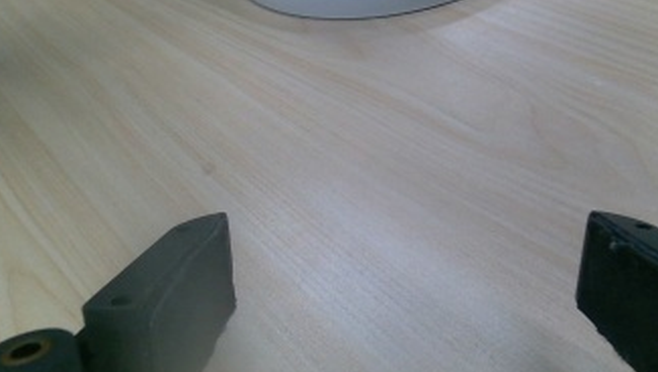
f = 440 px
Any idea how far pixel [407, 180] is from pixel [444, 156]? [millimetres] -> 17 millimetres
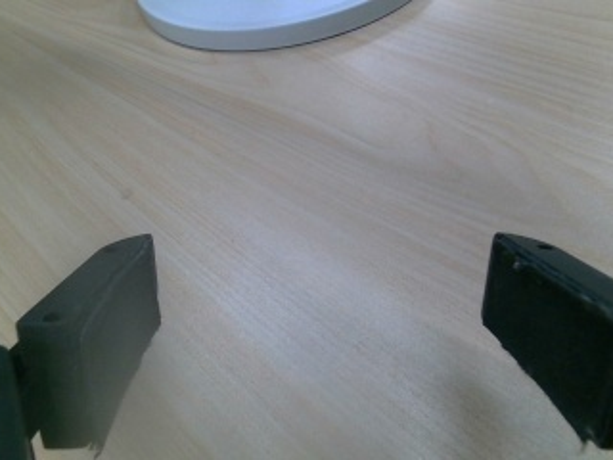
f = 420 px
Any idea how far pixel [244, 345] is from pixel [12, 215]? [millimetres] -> 130 millimetres
